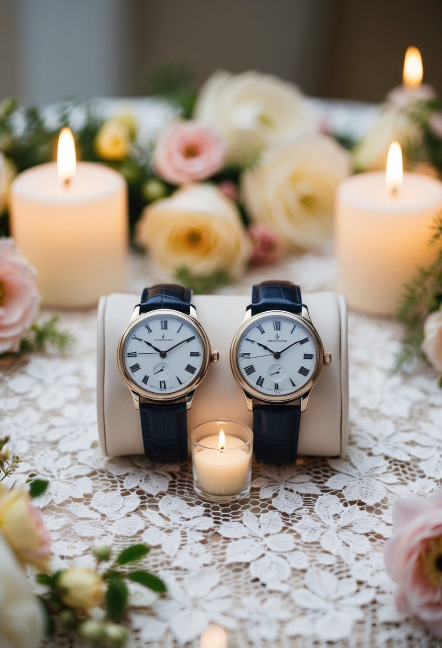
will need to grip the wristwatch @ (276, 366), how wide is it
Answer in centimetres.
Roughly 4.0 centimetres
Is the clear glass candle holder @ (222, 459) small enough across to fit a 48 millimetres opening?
Yes
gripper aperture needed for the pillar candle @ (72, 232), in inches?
Roughly 3.1 inches
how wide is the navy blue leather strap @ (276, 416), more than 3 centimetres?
No
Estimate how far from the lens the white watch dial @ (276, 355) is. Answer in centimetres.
Roughly 46.3 centimetres
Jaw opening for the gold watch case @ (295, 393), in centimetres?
Roughly 3.9 centimetres
